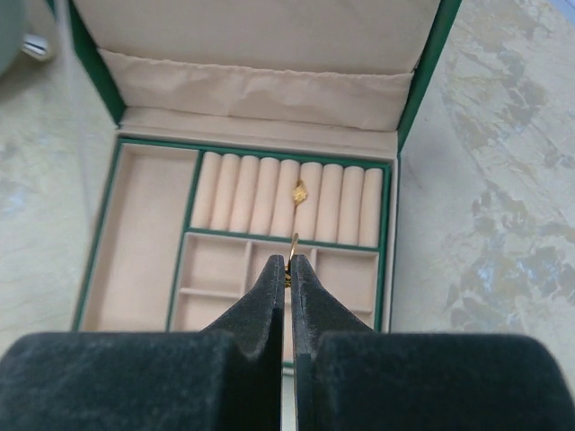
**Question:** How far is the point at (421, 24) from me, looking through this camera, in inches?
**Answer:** 9.0 in

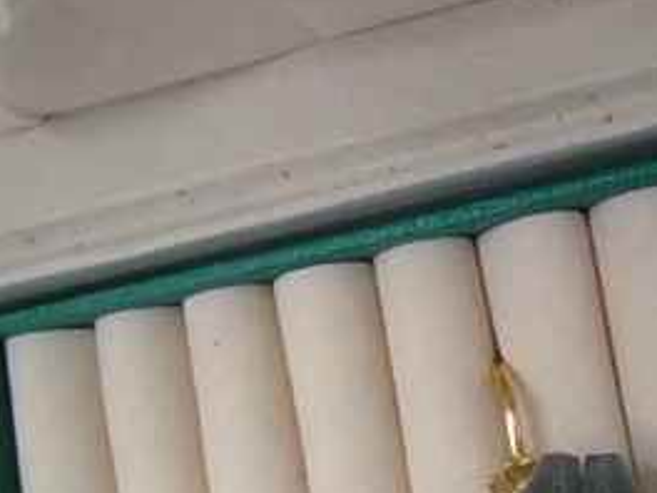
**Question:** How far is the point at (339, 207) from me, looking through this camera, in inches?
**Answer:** 6.3 in

